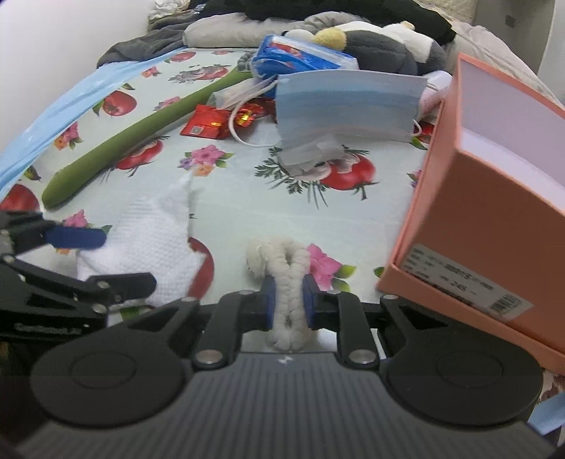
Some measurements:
Prompt: How far does the spot at pixel <337, 13> lie from the point of view of this shot (metres)? Just the number.
Response: 0.481

Prompt: Which has the larger distance to the camera, the spot at pixel <344, 7> or the spot at pixel <295, 178>?
Response: spot at pixel <344, 7>

Prompt: Distance of the spot at pixel <116, 133> from the lens (metres)? Just the number.
Response: 0.326

Prompt: Is the separation between the spot at pixel <119, 261> and the camera under 0.1 metres?
Response: No.

Prompt: is the spot at pixel <113, 189> nearer to camera compared to the spot at pixel <355, 47>
Response: Yes.

Prompt: What is the distance between the spot at pixel <116, 133> and the spot at pixel <344, 7>, measured point to point (metres)? Just the number.
Response: 0.576

